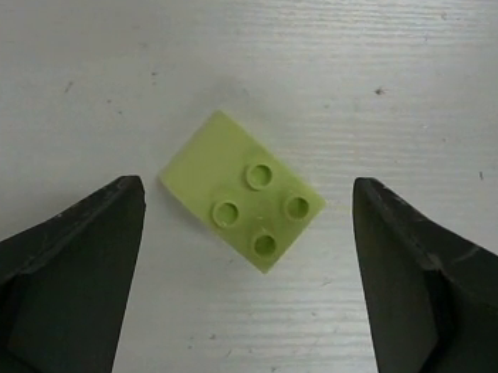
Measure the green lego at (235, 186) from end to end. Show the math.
Physical size ≈ 4.9 cm
Edges: (187, 144), (295, 238)
Apparent size = √((295 - 187)² + (238 - 144)²) = 143 px
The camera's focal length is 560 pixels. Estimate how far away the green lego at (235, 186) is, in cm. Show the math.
Distance from the camera = focal length × physical size / apparent size = 560 × 4.9 / 143 = 19.2 cm
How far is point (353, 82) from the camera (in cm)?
20.4
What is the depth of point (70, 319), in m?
0.095
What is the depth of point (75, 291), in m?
0.098
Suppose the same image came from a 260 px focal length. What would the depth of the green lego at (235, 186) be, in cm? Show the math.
Distance from the camera = focal length × physical size / apparent size = 260 × 4.9 / 143 = 8.9 cm
